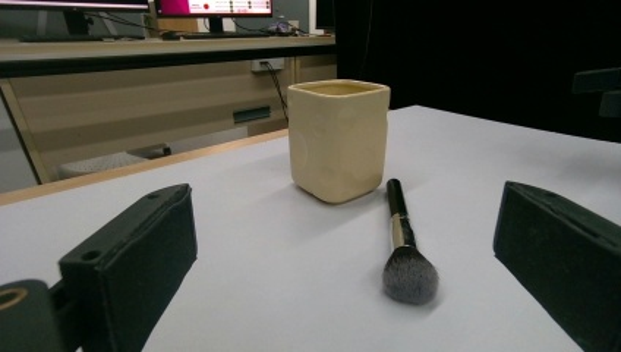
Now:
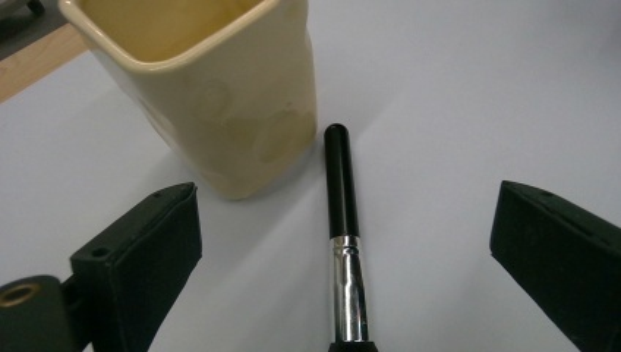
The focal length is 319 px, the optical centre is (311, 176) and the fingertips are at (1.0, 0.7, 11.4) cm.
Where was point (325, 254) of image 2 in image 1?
[386, 235]
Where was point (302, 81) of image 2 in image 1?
[380, 136]
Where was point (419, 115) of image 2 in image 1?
[447, 186]
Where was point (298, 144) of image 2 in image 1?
[371, 180]
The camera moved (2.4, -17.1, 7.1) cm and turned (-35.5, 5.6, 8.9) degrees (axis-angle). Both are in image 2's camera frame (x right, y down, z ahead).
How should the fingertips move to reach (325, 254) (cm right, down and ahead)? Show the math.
Match in image 1: (386, 235)
Lens distortion: small
With the camera's turn undone = (386, 235) rotated by (35.5, -5.6, -8.9) degrees = (351, 17)
Shift in y = 17 - 254 = -237 px
Pixels from centre = 17 - 176 = -159 px
Depth = (focal length · move down - pixels from centre · move ahead) / shift = (319 · (-17.1) - (-159) · 7.1) / (-237) = (-5454.9 - (-1128.9)) / (-237) = -4326 / (-237) = 18.3 cm
Right of the camera = (x - centre x) · depth / focal length = (325 - 311) · 18.3 / 319 = 0.8 cm
Down from the camera = (y - centre y) · depth / focal length = (254 - 176) · 18.3 / 319 = 4.5 cm
From the fingertips = (right, down, depth) - fingertips = (0.8, 4.5, 18.3) - (1.0, 0.7, 11.4) = (-0.2, 3.8, 6.9) cm
Between the fingers? no
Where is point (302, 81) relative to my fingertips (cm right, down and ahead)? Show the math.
Match in image 1: (380, 136)
Lens distortion: small
With the camera's turn undone = (380, 136) rotated by (35.5, -5.6, -8.9) degrees = (337, -127)
Shift in y = -127 - 81 = -208 px
Pixels from centre = -127 - 176 = -303 px
Depth = (focal length · move down - pixels from centre · move ahead) / shift = (319 · (-17.1) - (-303) · 7.1) / (-208) = (-5454.9 - (-2151.3)) / (-208) = -3303.6 / (-208) = 15.9 cm
Right of the camera = (x - centre x) · depth / focal length = (302 - 311) · 15.9 / 319 = -0.4 cm
Down from the camera = (y - centre y) · depth / focal length = (81 - 176) · 15.9 / 319 = -4.7 cm
From the fingertips = (right, down, depth) - fingertips = (-0.4, -4.7, 15.9) - (1.0, 0.7, 11.4) = (-1.4, -5.4, 4.5) cm
Between the fingers? no
